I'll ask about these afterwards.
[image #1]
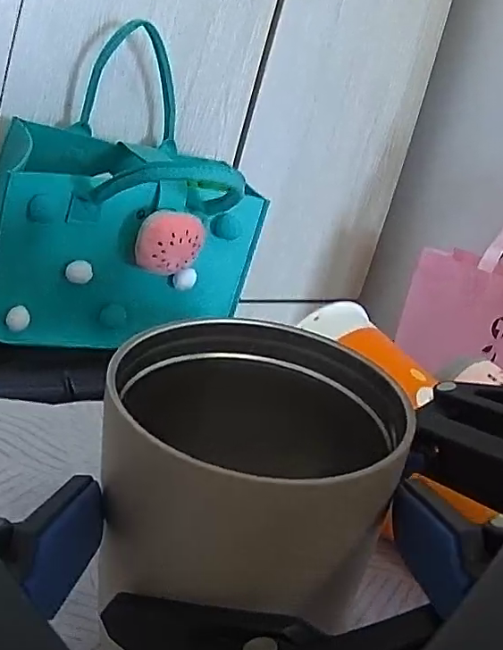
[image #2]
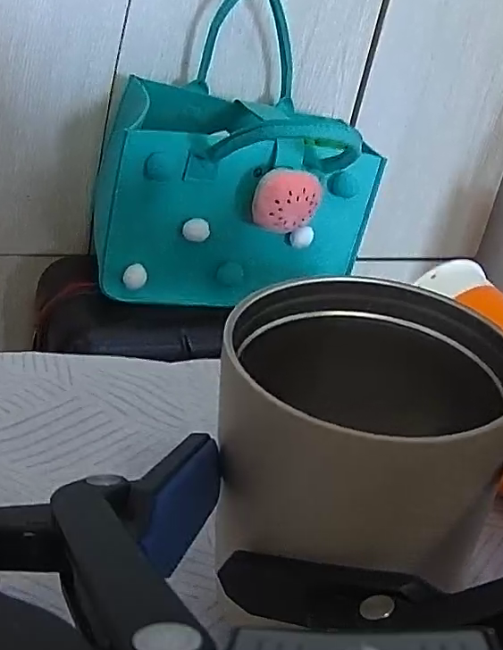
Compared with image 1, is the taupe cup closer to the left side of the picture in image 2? no
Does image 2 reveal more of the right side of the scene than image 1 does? no
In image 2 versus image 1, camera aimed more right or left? left
